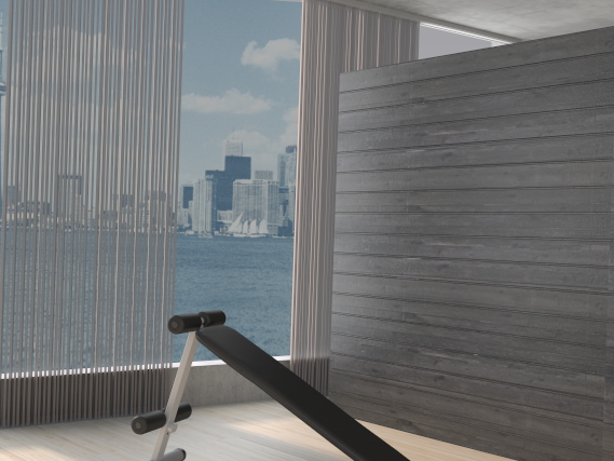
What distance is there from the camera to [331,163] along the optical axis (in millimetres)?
6638

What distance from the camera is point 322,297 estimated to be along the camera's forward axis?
6.60 m

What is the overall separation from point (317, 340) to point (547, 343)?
2.14m

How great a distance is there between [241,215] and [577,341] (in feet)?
101

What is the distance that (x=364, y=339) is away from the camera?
5.81 metres

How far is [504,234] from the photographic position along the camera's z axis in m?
5.00

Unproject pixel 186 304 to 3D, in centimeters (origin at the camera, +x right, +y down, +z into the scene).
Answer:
(-442, 273, 3490)

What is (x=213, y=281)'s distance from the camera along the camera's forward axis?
35032mm

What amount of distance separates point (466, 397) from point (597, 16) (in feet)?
10.8

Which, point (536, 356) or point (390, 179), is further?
point (390, 179)

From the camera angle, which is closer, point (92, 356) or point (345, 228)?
point (92, 356)

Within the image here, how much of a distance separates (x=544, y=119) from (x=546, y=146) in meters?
0.14

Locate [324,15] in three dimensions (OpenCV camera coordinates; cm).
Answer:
(12, -147, 657)

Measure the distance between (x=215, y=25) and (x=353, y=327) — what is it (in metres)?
30.5

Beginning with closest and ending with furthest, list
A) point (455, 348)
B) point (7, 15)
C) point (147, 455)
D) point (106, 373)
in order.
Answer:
point (147, 455)
point (455, 348)
point (106, 373)
point (7, 15)

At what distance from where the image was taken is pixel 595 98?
4602mm

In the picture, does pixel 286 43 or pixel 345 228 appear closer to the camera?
pixel 345 228

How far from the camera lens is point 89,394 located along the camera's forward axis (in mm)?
5591

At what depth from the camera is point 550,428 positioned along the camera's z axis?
473 centimetres

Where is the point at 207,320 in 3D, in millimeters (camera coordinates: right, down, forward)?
(-449, 405, 4317)

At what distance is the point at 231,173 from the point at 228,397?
29.2 metres

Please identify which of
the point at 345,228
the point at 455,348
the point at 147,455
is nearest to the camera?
the point at 147,455

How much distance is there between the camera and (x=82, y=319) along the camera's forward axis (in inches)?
215
